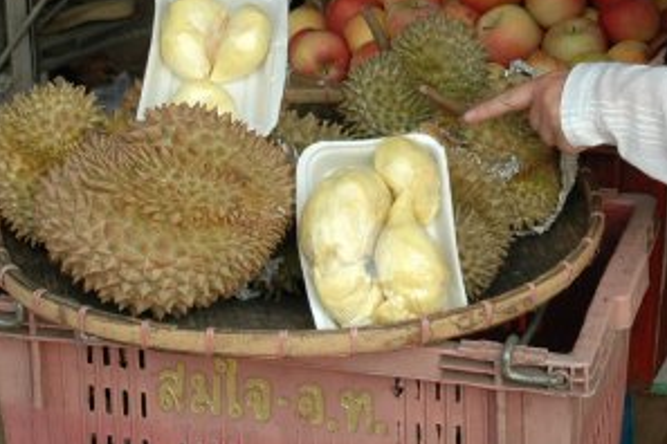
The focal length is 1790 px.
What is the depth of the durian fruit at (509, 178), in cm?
179.0
